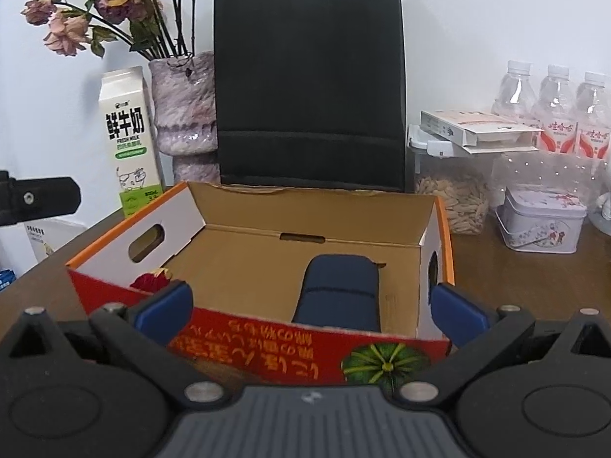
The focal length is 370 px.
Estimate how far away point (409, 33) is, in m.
0.469
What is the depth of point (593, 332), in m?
0.068
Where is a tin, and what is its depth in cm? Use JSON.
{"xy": [541, 220], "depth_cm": 37.5}
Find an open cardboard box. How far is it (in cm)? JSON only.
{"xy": [312, 218], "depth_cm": 44.3}
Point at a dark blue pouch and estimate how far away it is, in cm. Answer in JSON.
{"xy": [339, 294], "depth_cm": 30.5}
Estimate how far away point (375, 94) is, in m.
0.404
